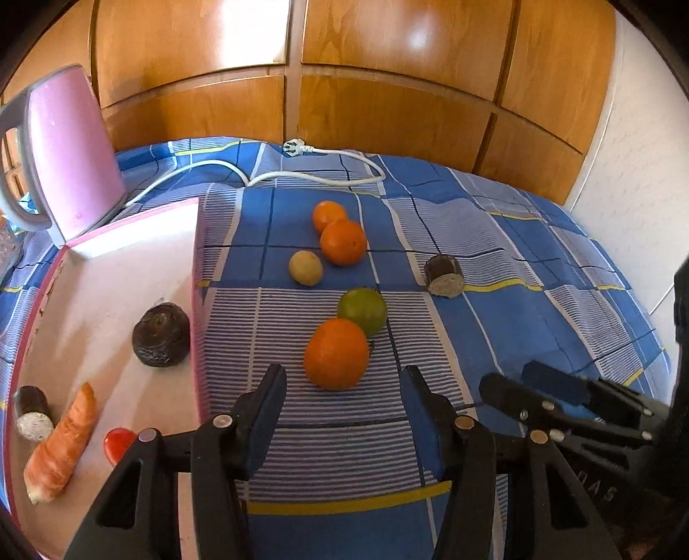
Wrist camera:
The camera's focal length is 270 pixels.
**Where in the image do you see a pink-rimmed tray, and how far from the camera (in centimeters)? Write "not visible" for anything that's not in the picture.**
(129, 267), 19 centimetres

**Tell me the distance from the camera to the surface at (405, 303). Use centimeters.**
20 centimetres

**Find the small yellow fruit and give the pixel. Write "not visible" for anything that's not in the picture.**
(305, 267)

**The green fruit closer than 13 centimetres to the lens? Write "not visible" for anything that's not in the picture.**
nope

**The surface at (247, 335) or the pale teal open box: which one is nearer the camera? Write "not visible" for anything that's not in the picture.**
not visible

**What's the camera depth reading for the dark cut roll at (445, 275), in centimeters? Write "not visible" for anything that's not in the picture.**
20 centimetres

